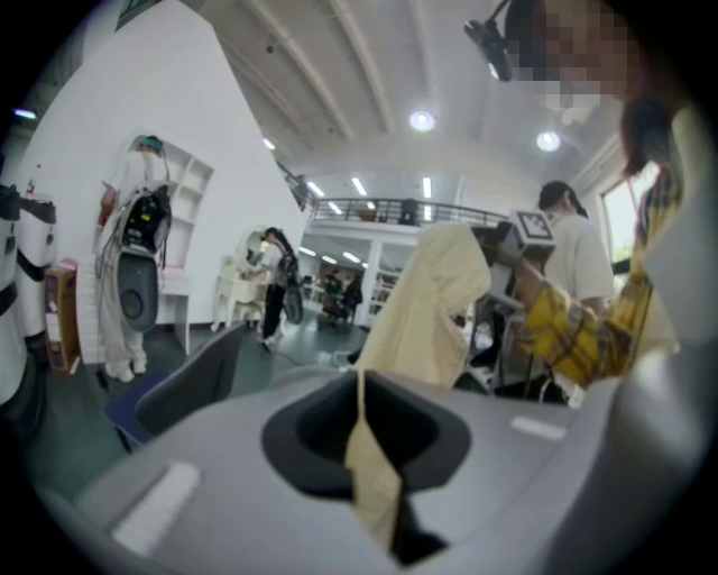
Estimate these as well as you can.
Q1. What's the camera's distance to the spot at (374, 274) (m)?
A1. 4.146 meters

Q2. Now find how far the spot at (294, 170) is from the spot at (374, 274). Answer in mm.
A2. 5313 millimeters

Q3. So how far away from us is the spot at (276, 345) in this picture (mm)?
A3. 2017 millimeters

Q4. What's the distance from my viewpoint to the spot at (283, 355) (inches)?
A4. 72.1 inches

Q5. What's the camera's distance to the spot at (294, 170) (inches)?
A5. 218.2 inches

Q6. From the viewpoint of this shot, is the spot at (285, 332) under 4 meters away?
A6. Yes

